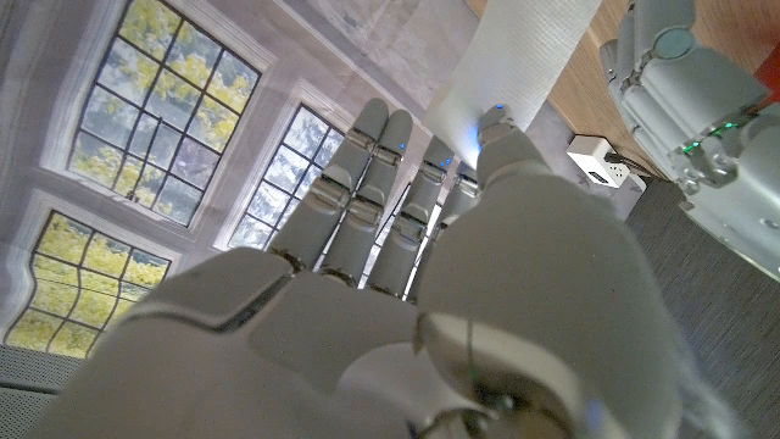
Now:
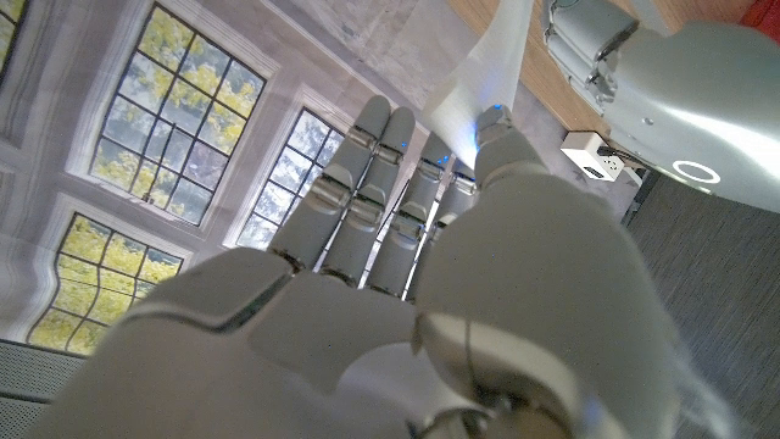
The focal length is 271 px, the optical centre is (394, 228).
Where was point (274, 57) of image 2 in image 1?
[270, 49]
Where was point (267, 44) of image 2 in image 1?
[262, 33]
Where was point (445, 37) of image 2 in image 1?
[453, 31]
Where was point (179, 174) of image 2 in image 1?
[167, 172]
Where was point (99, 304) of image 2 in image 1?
[81, 304]
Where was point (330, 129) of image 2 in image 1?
[329, 128]
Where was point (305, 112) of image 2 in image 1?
[302, 109]
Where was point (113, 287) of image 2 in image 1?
[96, 288]
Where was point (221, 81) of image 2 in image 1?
[212, 72]
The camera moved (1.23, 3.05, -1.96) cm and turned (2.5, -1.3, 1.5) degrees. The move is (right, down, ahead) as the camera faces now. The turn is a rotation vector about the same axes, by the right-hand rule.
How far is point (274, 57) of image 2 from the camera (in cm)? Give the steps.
In image 1: (270, 49)
Lens distortion: small, but non-square pixels can throw off triangulation
Estimated depth ≈ 44.4 cm
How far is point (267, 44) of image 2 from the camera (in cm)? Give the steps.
In image 1: (262, 33)
Lens distortion: small, but non-square pixels can throw off triangulation
Estimated depth ≈ 43.7 cm
